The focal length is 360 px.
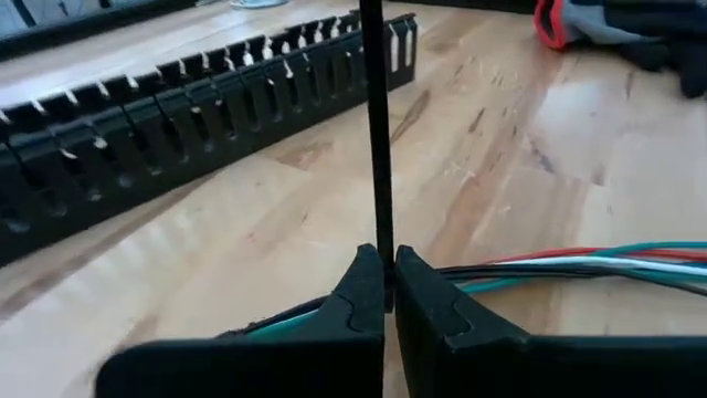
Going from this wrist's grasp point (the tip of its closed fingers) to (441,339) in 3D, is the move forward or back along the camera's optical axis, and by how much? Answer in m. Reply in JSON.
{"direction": "back", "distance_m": 0.050}

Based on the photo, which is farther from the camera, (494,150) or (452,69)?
(452,69)

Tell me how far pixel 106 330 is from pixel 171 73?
0.143 metres

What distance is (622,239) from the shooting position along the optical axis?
0.487 feet

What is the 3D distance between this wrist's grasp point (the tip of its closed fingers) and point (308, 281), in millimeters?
43

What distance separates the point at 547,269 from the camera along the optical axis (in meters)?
0.134

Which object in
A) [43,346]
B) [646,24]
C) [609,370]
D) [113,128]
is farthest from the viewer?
[646,24]

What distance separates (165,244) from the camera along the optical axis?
0.158m

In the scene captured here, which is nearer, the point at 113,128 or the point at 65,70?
the point at 113,128

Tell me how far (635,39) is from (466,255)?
0.892 ft

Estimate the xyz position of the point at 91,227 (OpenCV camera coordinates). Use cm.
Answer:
(-12.6, 1.1, 16.9)

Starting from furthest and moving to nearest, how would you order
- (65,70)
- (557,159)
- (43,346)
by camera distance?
(65,70) > (557,159) > (43,346)

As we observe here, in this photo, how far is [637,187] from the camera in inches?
6.80

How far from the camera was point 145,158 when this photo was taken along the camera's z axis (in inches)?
6.78

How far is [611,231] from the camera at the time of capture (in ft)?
0.498

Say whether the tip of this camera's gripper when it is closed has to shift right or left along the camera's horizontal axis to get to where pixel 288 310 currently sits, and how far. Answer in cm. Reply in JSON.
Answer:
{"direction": "left", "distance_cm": 3.4}

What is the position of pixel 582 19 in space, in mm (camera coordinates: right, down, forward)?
(189, -153, 295)

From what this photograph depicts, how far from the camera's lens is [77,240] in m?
0.162

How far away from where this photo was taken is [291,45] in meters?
0.246

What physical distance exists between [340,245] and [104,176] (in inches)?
4.46

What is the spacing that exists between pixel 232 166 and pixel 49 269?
9.4 centimetres

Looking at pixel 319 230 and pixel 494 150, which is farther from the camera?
pixel 494 150

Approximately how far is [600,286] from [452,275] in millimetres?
55

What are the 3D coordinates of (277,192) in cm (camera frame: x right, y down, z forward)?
(-4.0, -0.5, 18.2)

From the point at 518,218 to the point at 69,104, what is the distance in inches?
8.86

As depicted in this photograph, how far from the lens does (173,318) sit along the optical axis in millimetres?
130

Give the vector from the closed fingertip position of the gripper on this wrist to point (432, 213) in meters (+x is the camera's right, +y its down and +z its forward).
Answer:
(0.025, -0.014, 0.056)
